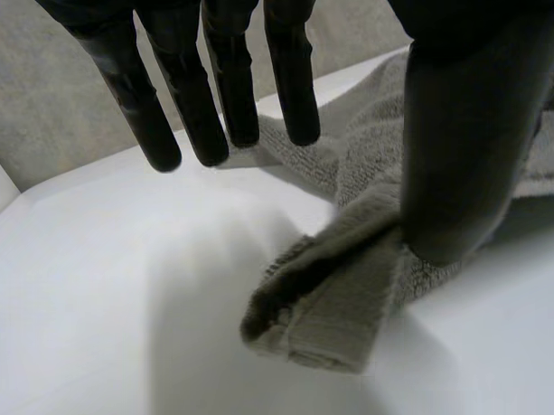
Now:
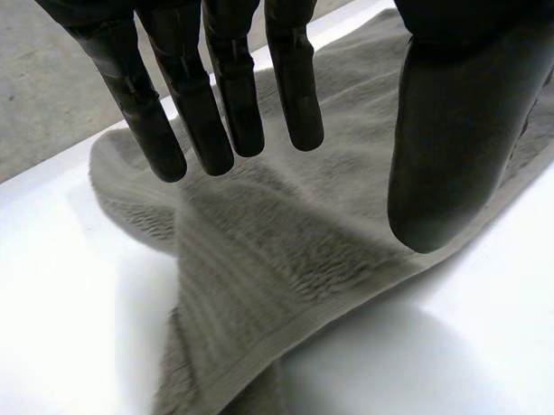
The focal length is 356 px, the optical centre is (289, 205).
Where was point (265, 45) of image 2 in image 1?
hidden
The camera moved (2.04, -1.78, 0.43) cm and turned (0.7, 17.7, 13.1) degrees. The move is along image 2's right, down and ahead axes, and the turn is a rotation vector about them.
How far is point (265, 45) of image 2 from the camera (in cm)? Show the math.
In image 1: hidden, so can't triangulate
Estimated depth ≈ 77.9 cm
